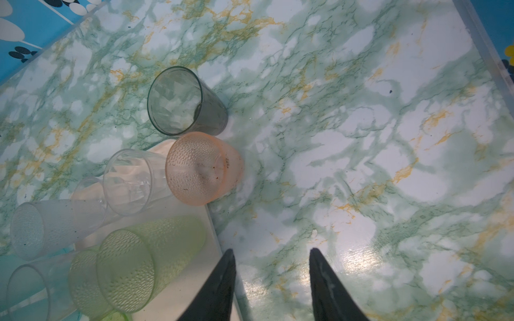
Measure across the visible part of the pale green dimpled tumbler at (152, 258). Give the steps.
Real span ≈ 7.1 cm
Opposite edges: (122, 228), (172, 279)
Apparent span = √((172 - 122)² + (279 - 228)²) = 71 px
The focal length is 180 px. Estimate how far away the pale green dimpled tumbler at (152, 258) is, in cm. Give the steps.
Distance = focal length × real span / apparent span = 180 × 7.1 / 71 = 18.0 cm
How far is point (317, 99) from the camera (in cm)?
24.1
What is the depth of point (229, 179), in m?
0.20
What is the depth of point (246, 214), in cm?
25.7
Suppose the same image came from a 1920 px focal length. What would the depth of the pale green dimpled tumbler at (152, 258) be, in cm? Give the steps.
Distance = focal length × real span / apparent span = 1920 × 7.1 / 71 = 192.0 cm
